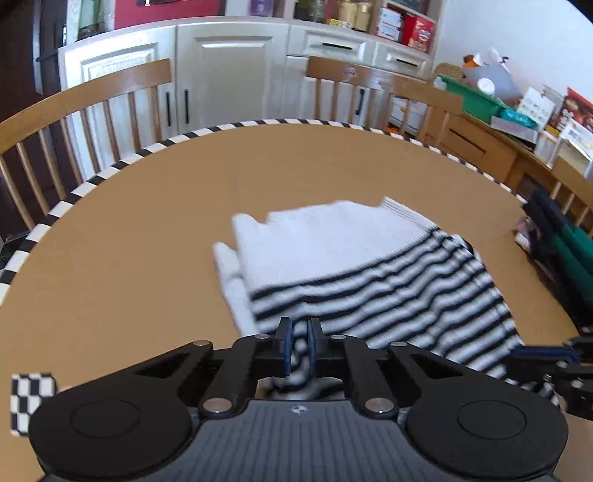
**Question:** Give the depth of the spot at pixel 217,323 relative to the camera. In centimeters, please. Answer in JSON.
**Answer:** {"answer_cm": 17.3}

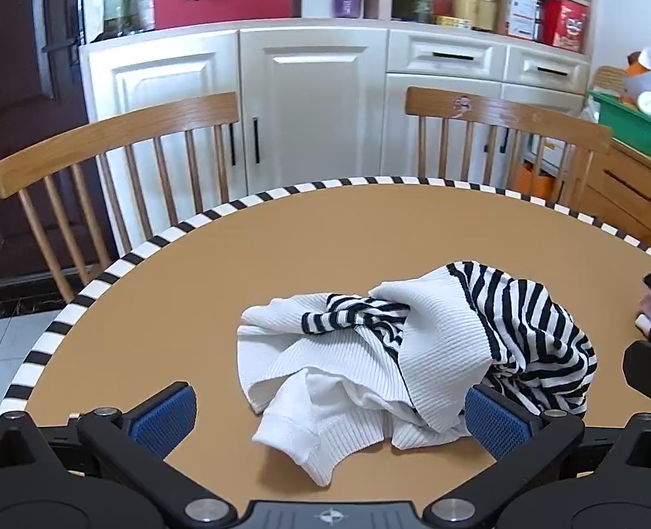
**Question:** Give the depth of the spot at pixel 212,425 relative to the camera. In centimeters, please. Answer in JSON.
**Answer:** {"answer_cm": 31.5}

